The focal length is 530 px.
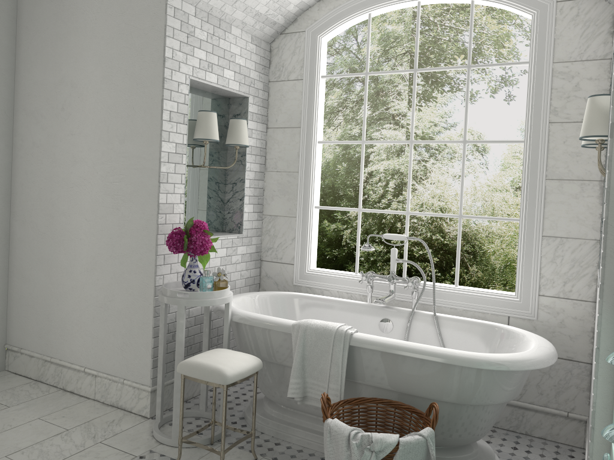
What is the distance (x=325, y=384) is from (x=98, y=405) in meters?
1.74

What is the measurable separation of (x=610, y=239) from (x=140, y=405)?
9.61 ft

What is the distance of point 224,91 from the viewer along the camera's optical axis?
3999 mm

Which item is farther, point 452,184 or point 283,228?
point 452,184

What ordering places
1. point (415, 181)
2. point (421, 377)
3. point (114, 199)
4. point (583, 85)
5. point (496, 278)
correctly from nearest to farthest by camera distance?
1. point (421, 377)
2. point (583, 85)
3. point (114, 199)
4. point (496, 278)
5. point (415, 181)

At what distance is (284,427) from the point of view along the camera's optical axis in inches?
128

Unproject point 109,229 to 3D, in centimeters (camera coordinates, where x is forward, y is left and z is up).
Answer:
(363, 135, -15)

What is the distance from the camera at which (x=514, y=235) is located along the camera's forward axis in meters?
8.30

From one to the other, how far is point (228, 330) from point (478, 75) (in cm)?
686

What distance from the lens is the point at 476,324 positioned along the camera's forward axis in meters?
3.35

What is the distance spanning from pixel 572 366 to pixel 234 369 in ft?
7.01

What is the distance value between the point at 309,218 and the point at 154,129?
1.43 m

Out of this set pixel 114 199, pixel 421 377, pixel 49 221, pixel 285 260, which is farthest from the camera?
pixel 285 260

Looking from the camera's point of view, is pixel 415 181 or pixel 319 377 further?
pixel 415 181

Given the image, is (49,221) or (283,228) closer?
(49,221)

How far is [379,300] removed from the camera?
11.6 ft

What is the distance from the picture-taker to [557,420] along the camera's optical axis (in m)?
3.39

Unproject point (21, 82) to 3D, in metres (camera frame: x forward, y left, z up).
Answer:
(4.09, 2.20, 0.96)

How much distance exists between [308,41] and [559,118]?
77.6 inches

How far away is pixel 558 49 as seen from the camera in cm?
339

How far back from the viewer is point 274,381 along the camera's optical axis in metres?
3.29

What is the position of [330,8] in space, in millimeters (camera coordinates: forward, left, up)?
(4161, -185, 1565)

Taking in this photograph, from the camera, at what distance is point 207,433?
10.8 feet
